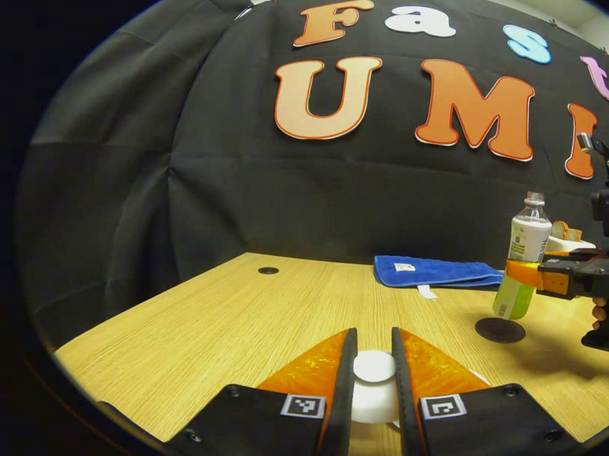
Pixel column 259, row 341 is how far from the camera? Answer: 31.3 centimeters.
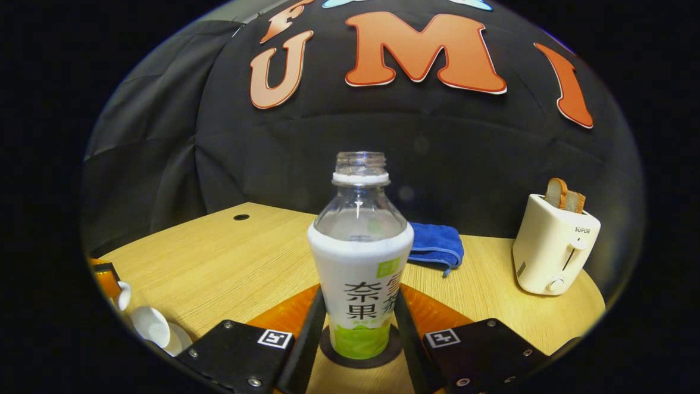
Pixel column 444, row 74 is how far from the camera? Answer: 28.4 centimeters.
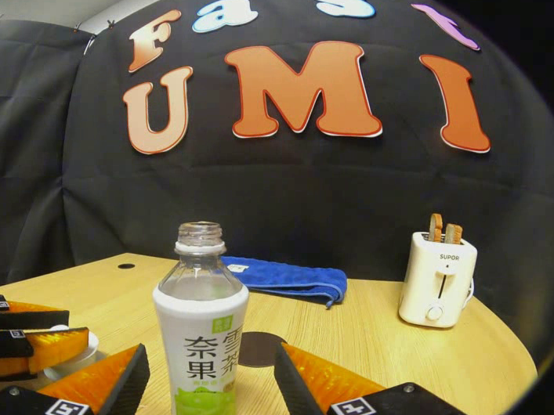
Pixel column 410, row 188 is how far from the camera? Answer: 49.6 centimeters.
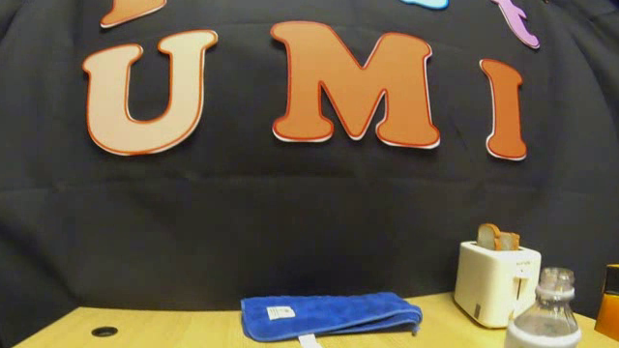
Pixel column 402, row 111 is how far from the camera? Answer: 65.8 centimeters.
